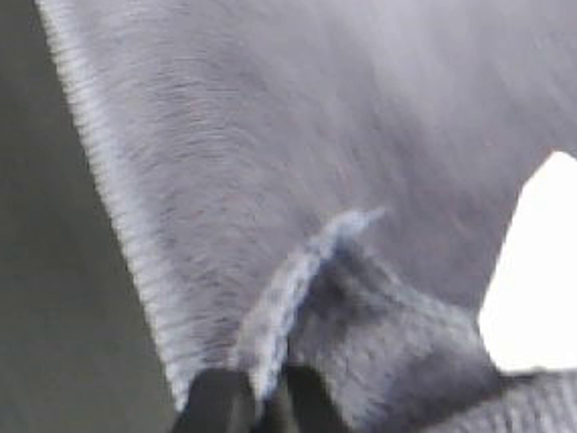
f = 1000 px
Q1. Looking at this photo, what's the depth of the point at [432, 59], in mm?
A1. around 324 mm

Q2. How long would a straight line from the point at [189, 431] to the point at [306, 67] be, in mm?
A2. around 231 mm

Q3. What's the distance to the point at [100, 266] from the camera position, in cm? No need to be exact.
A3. around 35 cm

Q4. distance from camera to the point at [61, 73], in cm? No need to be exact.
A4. around 34 cm

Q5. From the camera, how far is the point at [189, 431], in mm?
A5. around 100 mm

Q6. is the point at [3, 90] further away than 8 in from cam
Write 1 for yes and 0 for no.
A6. 1

